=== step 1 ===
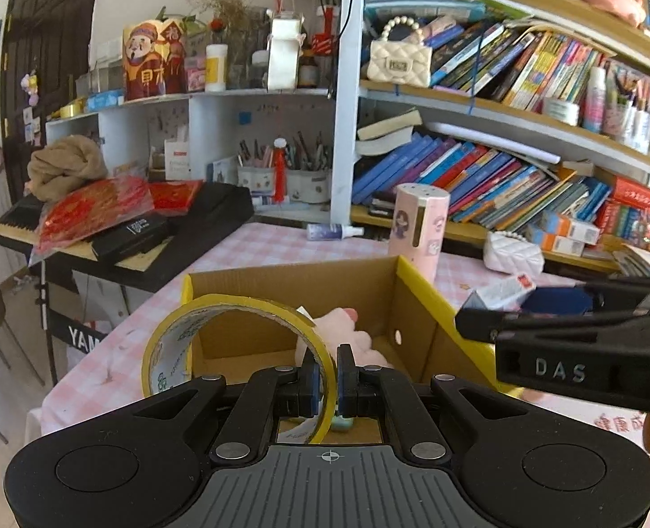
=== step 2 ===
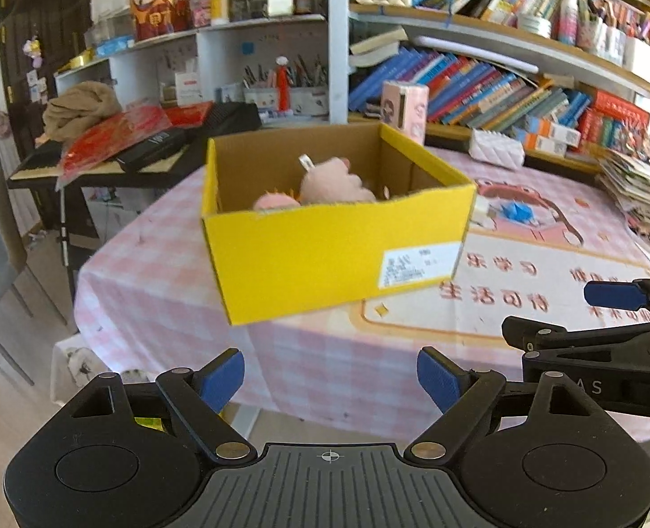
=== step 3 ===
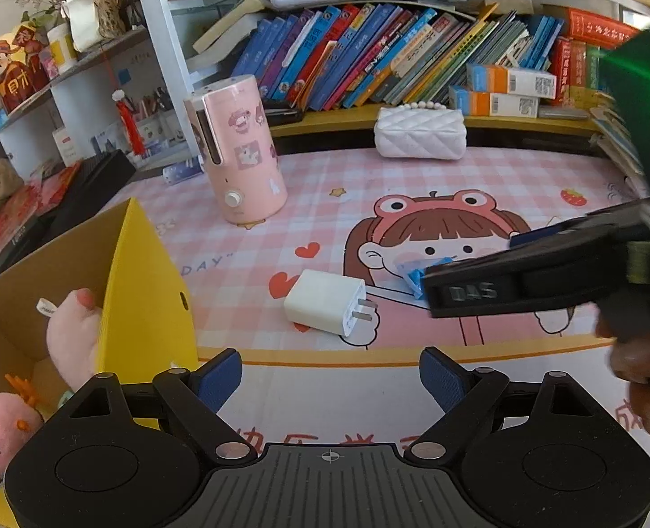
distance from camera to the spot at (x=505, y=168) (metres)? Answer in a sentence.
The depth of the spot at (x=505, y=168) is 0.383 m.
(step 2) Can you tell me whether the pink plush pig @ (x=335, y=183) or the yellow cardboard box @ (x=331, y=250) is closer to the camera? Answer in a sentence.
Of the pink plush pig @ (x=335, y=183) and the yellow cardboard box @ (x=331, y=250), the lower depth value goes to the yellow cardboard box.
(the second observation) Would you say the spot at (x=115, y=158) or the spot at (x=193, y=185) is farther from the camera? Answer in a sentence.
In terms of distance to the camera, between the spot at (x=115, y=158) and the spot at (x=193, y=185) the larger belongs to the spot at (x=115, y=158).
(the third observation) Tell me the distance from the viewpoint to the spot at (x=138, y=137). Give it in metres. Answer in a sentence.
The estimated depth of the spot at (x=138, y=137) from the camera is 0.520 m.
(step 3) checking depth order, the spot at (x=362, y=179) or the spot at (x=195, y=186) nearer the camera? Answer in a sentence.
Comparing the spot at (x=362, y=179) with the spot at (x=195, y=186), the nearer to the camera is the spot at (x=362, y=179).
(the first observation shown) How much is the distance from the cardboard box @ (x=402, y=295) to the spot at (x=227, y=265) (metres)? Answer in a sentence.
The spot at (x=227, y=265) lies at a distance from the cardboard box @ (x=402, y=295) of about 0.328 m.
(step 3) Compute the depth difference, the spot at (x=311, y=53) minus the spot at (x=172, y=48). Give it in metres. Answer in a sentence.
The spot at (x=311, y=53) is more remote from the camera than the spot at (x=172, y=48) by 0.066 m.
